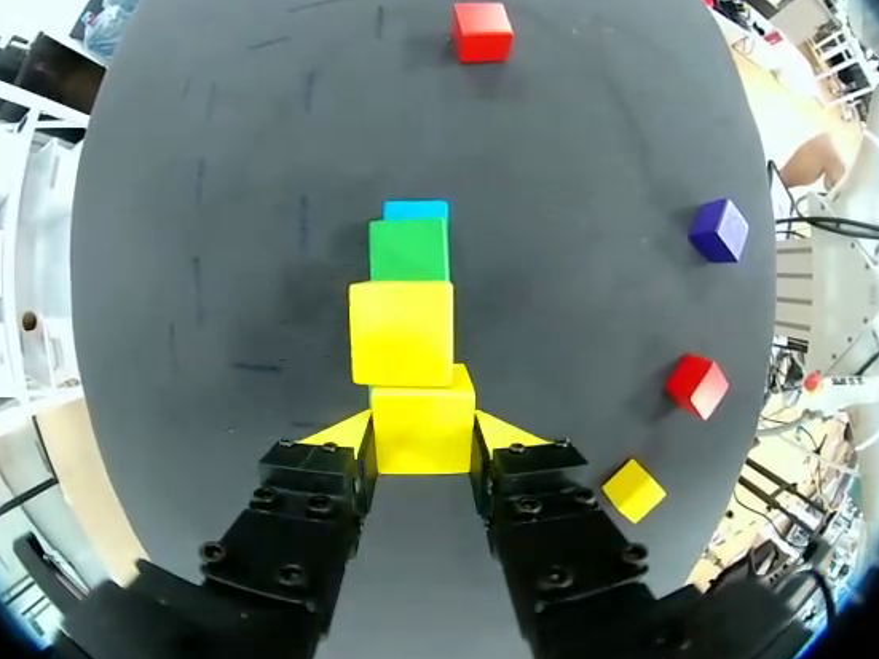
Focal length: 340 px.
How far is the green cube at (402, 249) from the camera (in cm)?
12.8
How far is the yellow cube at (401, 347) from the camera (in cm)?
10.1
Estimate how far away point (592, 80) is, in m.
0.173
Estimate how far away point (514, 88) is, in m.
0.177
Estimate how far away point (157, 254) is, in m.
0.193
